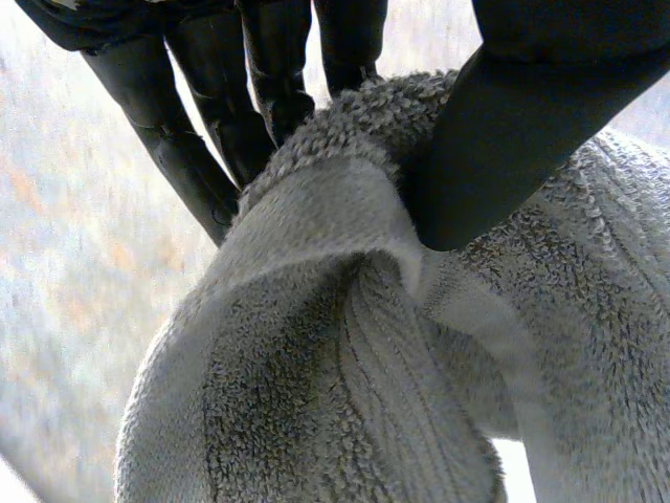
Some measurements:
Checking: how far is the surface at (127, 357) from my camera right now?
Options: 0.573 m | 0.303 m
0.573 m
how far away is the surface at (57, 201) from the camera in this shot
Options: 0.294 m | 0.162 m | 0.531 m
0.531 m
Tell me how far into the scene the surface at (20, 149) sits, measured from the camera.
Options: 0.120 m | 0.248 m | 1.061 m | 0.513 m
0.513 m
How far is it from the surface at (58, 397) over to the surface at (178, 267)?
Options: 0.140 m | 0.235 m
0.235 m
Estimate how far from the lens the surface at (178, 267) is.
Options: 0.588 m | 1.016 m
0.588 m
what depth is the surface at (58, 397) at
Options: 1.409 m | 0.553 m | 0.883 m
0.553 m
What depth would a depth sensor at the camera report for the surface at (59, 85)?
Options: 0.515 m | 0.752 m
0.515 m
Would you say the surface at (65, 197) sits under 0.81 m away from the camera?
Options: No | Yes
Yes
